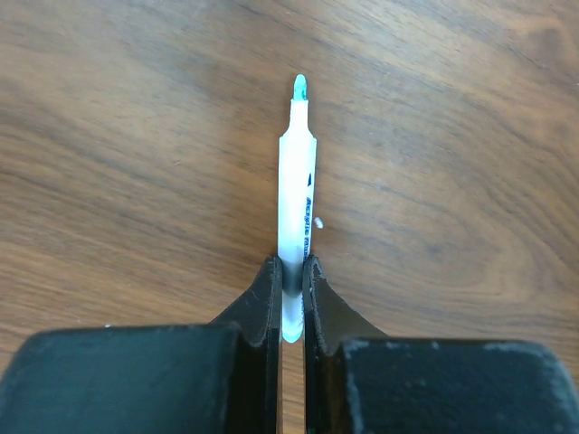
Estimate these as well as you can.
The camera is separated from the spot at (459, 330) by 0.184 meters.
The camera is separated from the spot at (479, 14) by 0.114 meters.
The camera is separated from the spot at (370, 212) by 0.147 meters.
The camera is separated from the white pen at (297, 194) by 0.125 meters.
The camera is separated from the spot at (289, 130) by 0.122 meters.
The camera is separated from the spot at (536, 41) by 0.119 meters.
